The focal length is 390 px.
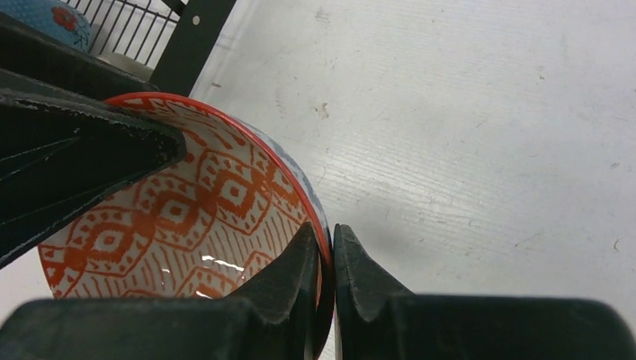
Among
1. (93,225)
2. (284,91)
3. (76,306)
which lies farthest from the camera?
(284,91)

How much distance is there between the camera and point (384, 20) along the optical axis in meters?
0.360

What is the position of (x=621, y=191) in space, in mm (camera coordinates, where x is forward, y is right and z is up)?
(272, 220, -8)

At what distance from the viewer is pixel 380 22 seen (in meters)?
0.361

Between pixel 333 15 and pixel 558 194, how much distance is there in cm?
25.6

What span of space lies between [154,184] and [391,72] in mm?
247

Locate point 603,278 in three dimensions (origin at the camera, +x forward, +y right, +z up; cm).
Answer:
(26.7, 20.3, -7.0)

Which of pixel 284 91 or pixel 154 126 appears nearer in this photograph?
pixel 154 126

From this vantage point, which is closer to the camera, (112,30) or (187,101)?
(187,101)

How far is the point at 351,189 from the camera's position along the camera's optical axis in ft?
1.128

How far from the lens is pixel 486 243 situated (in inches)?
11.74

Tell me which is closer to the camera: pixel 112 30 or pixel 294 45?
pixel 294 45

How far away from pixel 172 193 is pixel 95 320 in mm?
146

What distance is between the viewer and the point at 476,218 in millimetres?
304

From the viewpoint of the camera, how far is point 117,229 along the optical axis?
0.165m

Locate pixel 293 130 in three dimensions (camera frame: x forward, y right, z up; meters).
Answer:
(0.373, -0.023, 0.047)

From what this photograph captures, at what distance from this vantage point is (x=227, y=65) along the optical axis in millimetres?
414

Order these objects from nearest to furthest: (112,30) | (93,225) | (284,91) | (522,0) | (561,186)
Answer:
(93,225) < (561,186) < (522,0) < (284,91) < (112,30)

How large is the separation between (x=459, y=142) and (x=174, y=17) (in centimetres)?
33.1

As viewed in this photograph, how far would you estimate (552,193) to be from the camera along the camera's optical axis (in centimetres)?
28.8

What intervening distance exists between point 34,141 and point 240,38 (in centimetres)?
33.3

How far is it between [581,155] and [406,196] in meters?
0.135

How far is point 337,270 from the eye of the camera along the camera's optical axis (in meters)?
0.099
